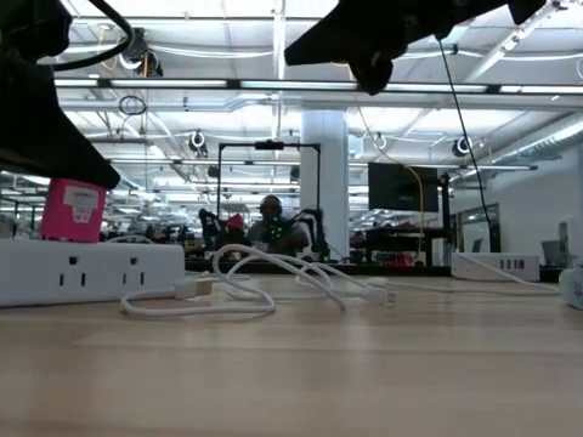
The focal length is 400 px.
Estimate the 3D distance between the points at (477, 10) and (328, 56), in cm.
13.0
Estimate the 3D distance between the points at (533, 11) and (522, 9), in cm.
1.1
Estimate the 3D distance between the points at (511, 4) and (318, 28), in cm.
17.5
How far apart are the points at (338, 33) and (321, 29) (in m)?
0.015
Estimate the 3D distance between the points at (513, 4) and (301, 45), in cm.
19.1
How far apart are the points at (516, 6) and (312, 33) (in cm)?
18.1
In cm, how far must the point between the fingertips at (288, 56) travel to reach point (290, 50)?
0.7
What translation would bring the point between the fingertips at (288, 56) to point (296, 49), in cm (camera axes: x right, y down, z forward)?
0.7, -0.3, -0.8
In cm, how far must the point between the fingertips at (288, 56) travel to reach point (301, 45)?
1.5
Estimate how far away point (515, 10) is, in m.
0.349
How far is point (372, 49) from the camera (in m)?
0.330
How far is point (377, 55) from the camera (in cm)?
37.9
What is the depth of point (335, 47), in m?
0.331
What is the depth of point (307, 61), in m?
0.350
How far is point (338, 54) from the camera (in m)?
0.337
